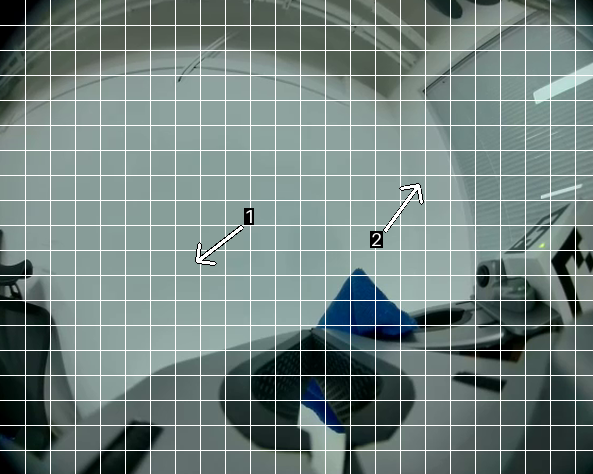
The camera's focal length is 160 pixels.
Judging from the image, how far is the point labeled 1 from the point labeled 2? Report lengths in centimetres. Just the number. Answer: 109.8
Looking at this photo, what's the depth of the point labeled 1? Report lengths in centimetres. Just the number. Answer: 41.8
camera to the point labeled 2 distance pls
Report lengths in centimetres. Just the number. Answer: 76.1
